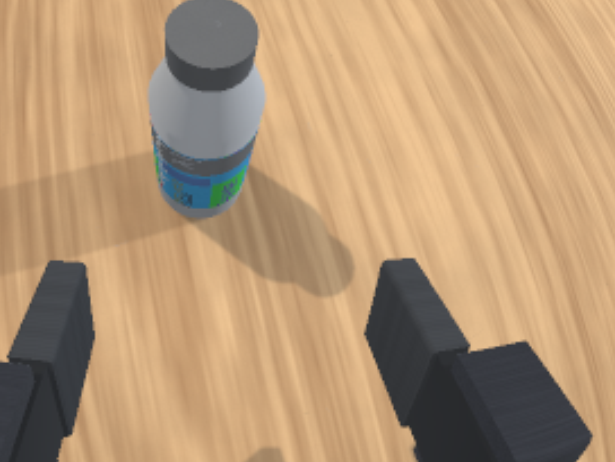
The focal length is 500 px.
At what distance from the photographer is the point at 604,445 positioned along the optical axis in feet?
0.857

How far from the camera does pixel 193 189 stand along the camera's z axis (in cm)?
21.1

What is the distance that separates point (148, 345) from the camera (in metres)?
0.225

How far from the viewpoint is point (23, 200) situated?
228mm

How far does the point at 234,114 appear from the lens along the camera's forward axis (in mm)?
165

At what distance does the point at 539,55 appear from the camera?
0.341m

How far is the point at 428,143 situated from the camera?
0.960 ft

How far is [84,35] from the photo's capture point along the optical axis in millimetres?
264
